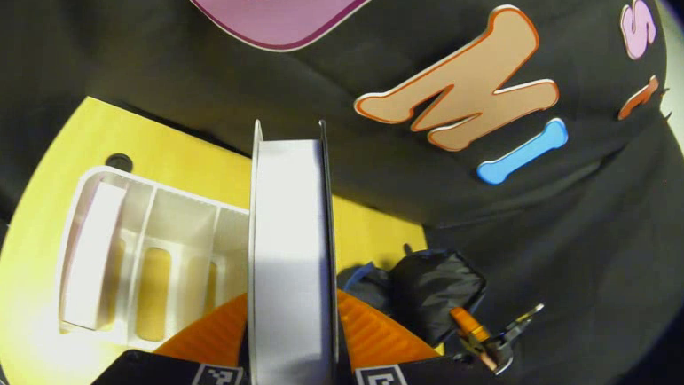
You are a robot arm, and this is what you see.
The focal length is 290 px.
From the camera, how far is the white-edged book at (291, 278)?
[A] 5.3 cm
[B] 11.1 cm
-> B
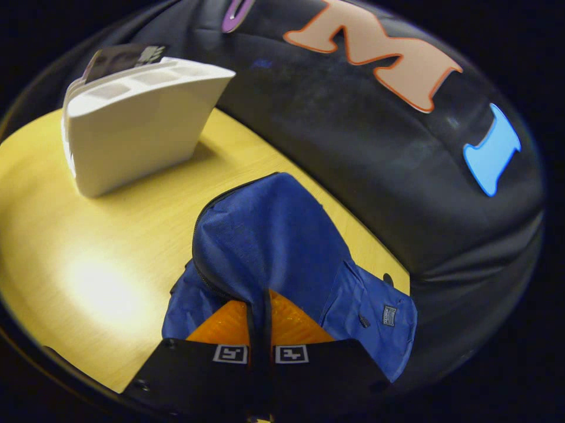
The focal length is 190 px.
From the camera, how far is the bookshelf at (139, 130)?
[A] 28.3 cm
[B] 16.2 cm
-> B
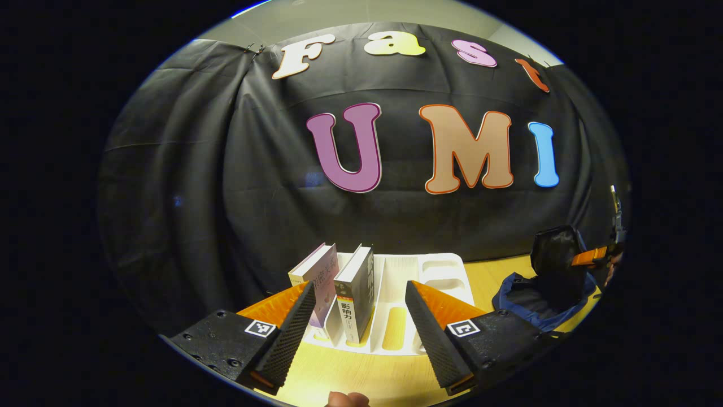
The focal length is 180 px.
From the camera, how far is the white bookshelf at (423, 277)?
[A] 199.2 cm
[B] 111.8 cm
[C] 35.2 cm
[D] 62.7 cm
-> C
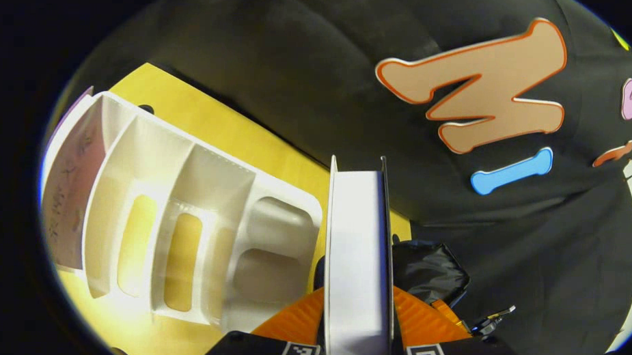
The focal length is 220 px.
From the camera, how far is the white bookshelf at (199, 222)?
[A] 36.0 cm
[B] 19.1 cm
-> A
